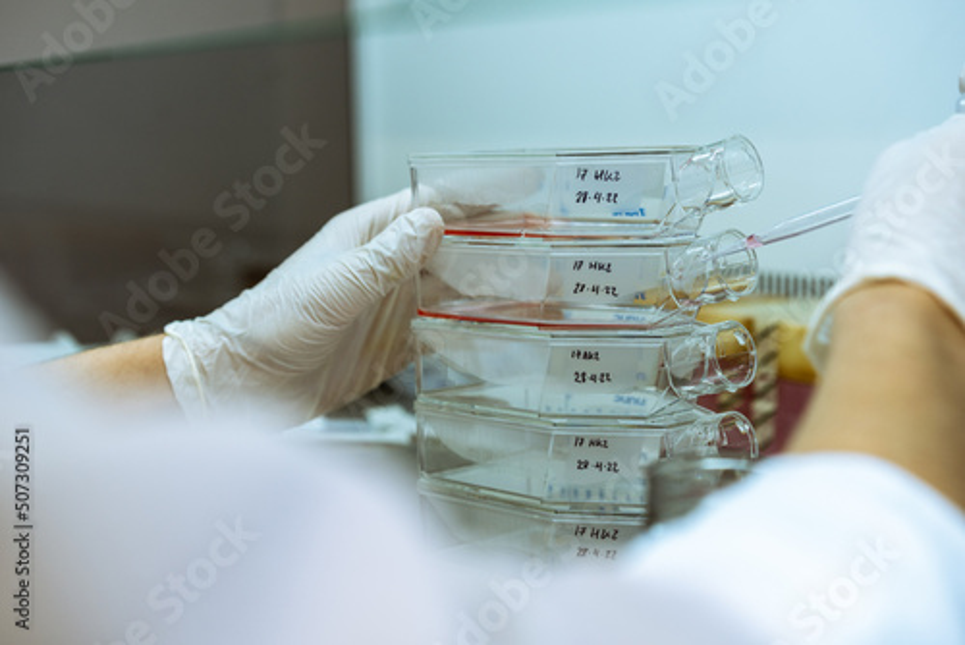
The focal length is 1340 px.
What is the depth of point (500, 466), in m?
0.534
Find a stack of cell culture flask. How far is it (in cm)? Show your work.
Location: (576, 338)
Endpoints: (502, 547), (637, 149)
Size in pixels = √((637 - 502)² + (547 - 149)²) = 420 px
True size ≈ 16.3 cm
Distance = focal length × true size / size in pixels = 1340 × 16.3 / 420 = 52.0 cm
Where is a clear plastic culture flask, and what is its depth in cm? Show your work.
Location: (587, 186)
Endpoints: (413, 194), (761, 182)
Size in pixels = √((761 - 413)² + (194 - 182)²) = 348 px
True size ≈ 13.5 cm
Distance = focal length × true size / size in pixels = 1340 × 13.5 / 348 = 52.0 cm
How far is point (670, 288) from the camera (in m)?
0.518
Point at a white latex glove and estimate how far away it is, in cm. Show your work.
Location: (309, 321)
Endpoints: (184, 410), (441, 228)
Size in pixels = √((441 - 184)² + (410 - 228)²) = 315 px
True size ≈ 14.8 cm
Distance = focal length × true size / size in pixels = 1340 × 14.8 / 315 = 63.0 cm
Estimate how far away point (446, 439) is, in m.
0.546
